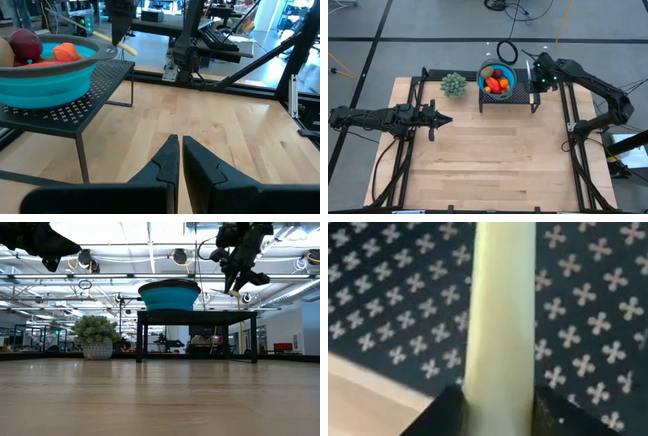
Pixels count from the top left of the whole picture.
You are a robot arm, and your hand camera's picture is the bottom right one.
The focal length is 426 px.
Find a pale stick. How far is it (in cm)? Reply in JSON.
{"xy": [499, 355], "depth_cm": 9.8}
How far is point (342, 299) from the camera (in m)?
0.189
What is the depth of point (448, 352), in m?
0.172
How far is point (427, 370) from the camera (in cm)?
17.7
